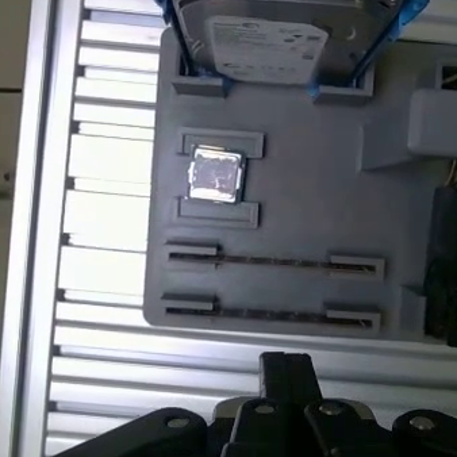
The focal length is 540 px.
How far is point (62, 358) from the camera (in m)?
0.38
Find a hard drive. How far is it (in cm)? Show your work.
Pixel: (279, 18)
Opposite edges: (158, 2), (402, 27)
Span in the image = √((402 - 158)² + (27 - 2)²) = 245 px
True span ≈ 11.1 cm
Depth = focal length · true span / span in the image = 540 · 11.1 / 245 = 24.5 cm
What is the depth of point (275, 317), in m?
0.37
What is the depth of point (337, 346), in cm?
37.8
